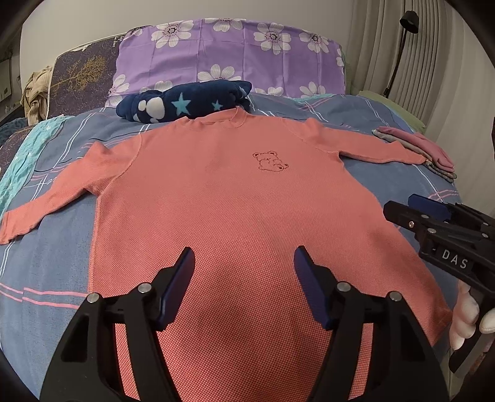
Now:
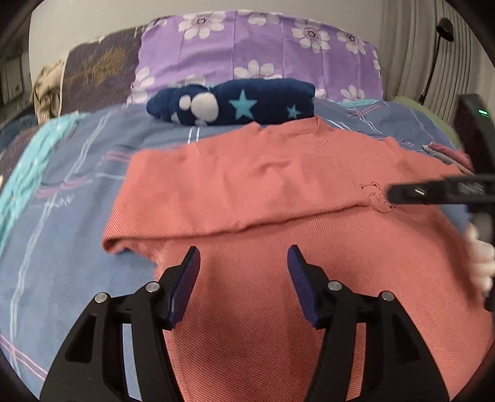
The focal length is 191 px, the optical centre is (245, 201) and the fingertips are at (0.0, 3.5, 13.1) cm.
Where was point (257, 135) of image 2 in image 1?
[183, 125]
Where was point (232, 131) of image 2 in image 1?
[167, 124]
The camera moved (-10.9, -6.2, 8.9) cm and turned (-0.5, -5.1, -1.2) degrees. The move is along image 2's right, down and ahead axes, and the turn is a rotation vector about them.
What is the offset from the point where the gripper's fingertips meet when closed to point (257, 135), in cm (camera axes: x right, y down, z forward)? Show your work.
Match in image 1: (183, 125)
Lens distortion: too large to triangulate
Depth: about 27.4 cm
Right of the camera: about 1.8 cm
Down from the camera: about -9.9 cm
From the fingertips = (right, down, depth) - fingertips = (1.8, -9.9, 27.4) - (0.0, 3.5, 13.1) = (1.8, -13.4, 14.3) cm
Would the fingertips close on that exact spot? no
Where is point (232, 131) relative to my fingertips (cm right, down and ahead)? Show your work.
Match in image 1: (167, 124)
Lens distortion: too large to triangulate
Depth: about 28.3 cm
Right of the camera: about -2.0 cm
Down from the camera: about -10.8 cm
From the fingertips = (right, down, depth) - fingertips = (-2.0, -10.8, 28.3) - (0.0, 3.5, 13.1) = (-2.0, -14.3, 15.2) cm
Would the fingertips close on that exact spot? no
